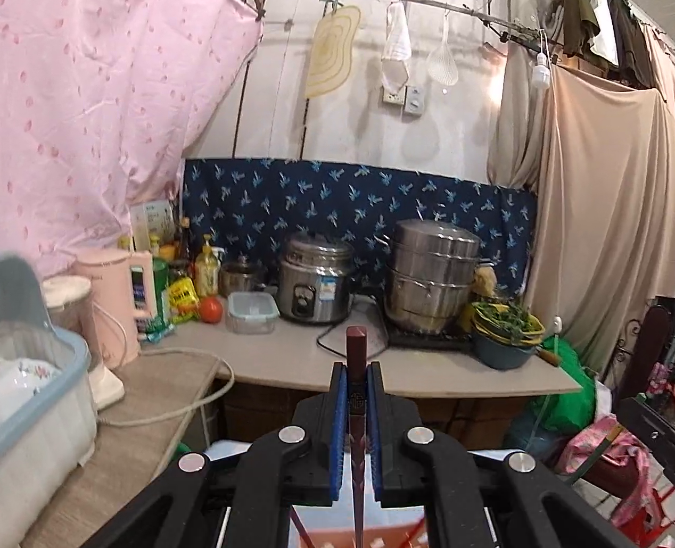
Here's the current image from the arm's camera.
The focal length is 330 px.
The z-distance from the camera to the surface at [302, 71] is 1164 mm.
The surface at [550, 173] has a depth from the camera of 1032 mm.
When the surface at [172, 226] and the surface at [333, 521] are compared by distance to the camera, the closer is the surface at [333, 521].
